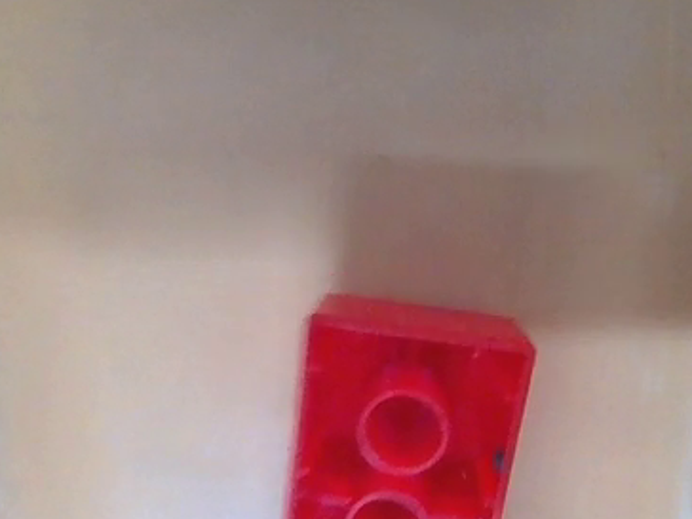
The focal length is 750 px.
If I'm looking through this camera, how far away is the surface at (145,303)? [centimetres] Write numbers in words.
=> thirteen centimetres
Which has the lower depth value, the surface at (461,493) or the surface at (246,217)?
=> the surface at (461,493)
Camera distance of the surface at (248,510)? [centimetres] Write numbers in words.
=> fourteen centimetres
